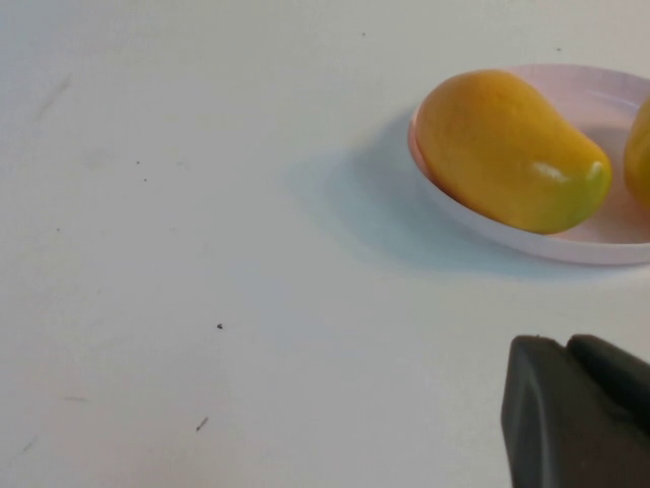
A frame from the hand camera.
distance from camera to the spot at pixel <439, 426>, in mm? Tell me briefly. I'd estimate 241 mm.
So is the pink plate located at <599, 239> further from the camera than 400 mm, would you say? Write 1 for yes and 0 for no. 0
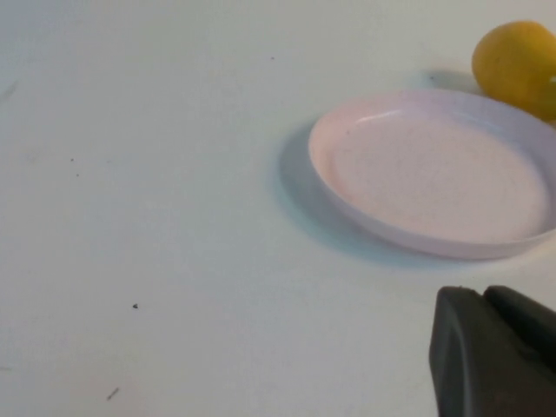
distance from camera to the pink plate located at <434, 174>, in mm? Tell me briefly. I'd estimate 372 mm.
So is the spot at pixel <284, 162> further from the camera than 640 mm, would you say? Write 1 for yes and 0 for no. 0
